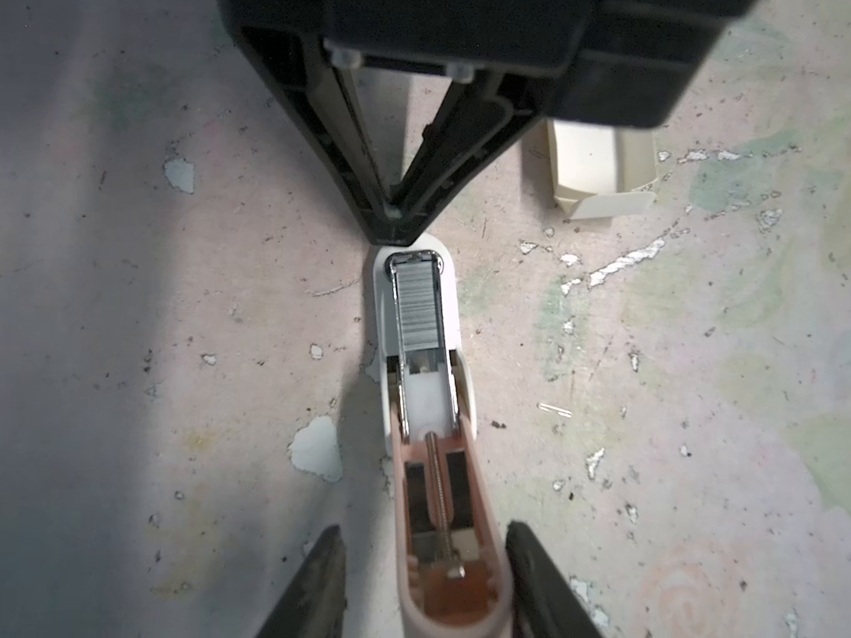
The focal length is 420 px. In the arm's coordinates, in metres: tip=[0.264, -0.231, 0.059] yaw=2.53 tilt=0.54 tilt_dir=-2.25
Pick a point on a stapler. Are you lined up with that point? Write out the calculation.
Stapler: pixel (427, 391)
Spot straight below the gripper: (419, 539)
Offset right in the image ≈ 0.003 m
Offset up in the image ≈ 0.027 m
Image right, in the arm's axes = (cos(yaw), sin(yaw)) = (cos(2.53), sin(2.53)) = (-0.819, 0.574)
Image up, in the arm's axes = (-sin(yaw), cos(yaw)) = (-0.574, -0.819)
Move = offset right × image right + offset up × image up = 0.003 × (-0.819, 0.574) + 0.027 × (-0.574, -0.819) = (-0.018, -0.020) m
New position = tip + move = (0.264, -0.231) + (-0.018, -0.020) = (0.246, -0.251) m
Length of the move = √((-0.018)² + (-0.020)²) = 0.027 m
Lined up (within 0.02 m)? 0.027 ≥ 0.02, so no
